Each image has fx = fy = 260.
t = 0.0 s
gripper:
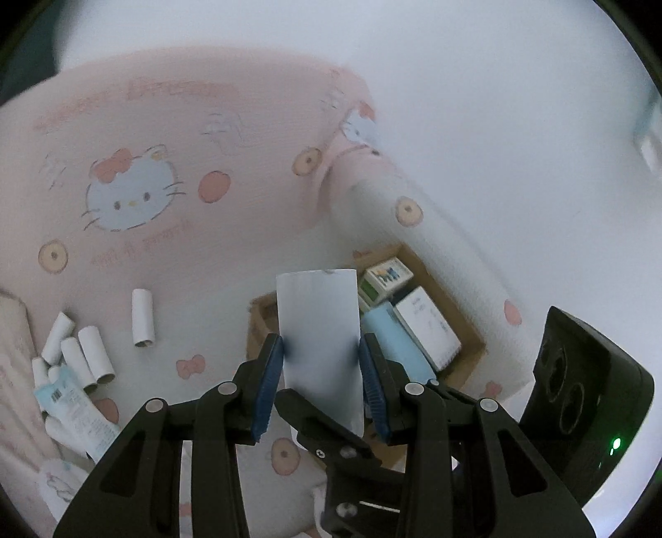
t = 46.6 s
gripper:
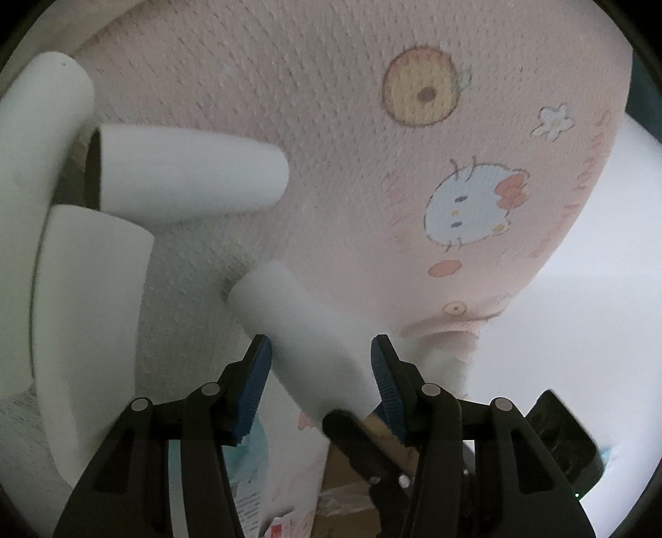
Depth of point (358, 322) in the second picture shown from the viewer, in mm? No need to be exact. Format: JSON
{"result_mm": 381}

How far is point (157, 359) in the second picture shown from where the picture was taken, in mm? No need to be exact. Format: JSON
{"result_mm": 108}

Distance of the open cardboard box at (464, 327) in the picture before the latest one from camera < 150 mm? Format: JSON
{"result": false}

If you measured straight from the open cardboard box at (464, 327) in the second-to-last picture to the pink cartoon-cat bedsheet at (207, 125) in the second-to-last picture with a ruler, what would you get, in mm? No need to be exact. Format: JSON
{"result_mm": 522}

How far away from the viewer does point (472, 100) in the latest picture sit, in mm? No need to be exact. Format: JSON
{"result_mm": 133}

